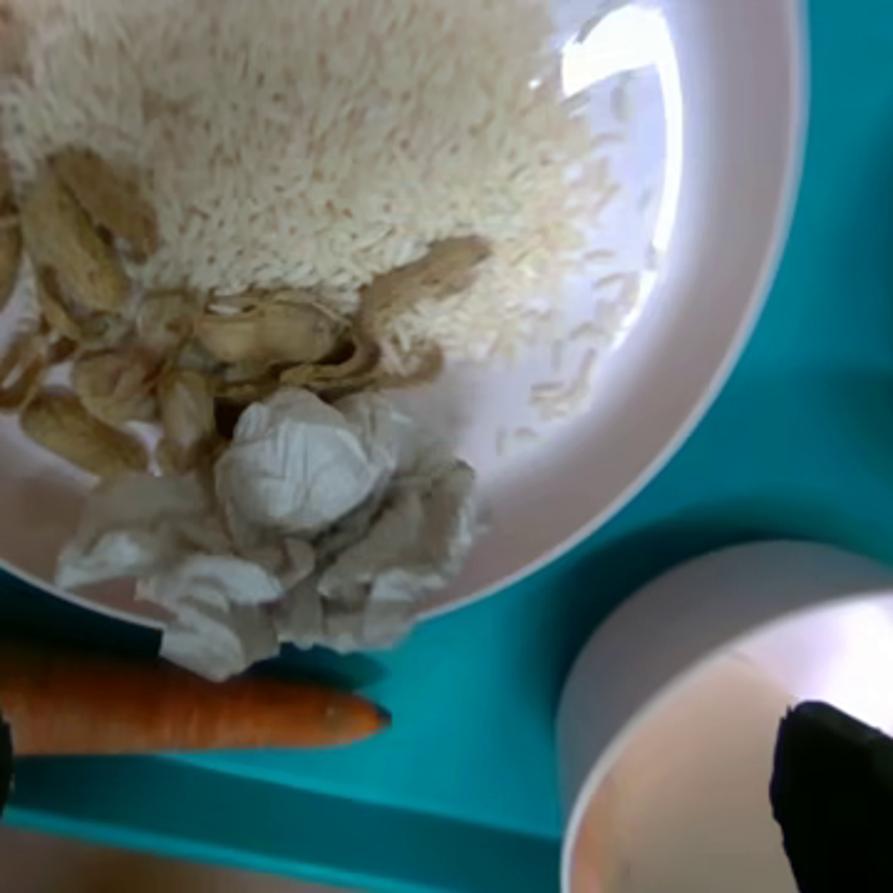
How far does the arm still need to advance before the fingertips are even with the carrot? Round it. 6 centimetres
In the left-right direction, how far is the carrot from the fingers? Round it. 6 centimetres left
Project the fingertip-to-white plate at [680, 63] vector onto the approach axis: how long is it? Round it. 10 centimetres
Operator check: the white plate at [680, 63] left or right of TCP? right
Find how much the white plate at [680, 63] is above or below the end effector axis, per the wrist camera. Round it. 7 centimetres up
